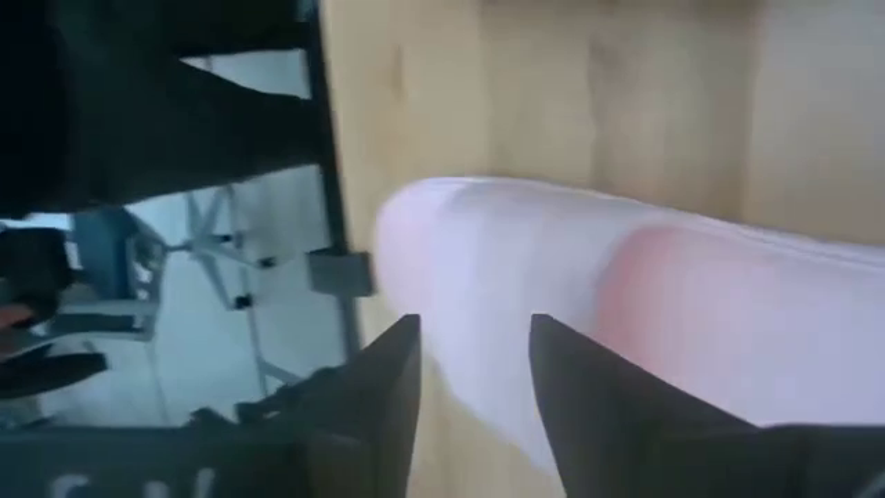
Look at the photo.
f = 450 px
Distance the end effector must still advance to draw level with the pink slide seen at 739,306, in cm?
3.1 cm.
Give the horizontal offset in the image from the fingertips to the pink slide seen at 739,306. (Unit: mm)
Right: 85 mm.
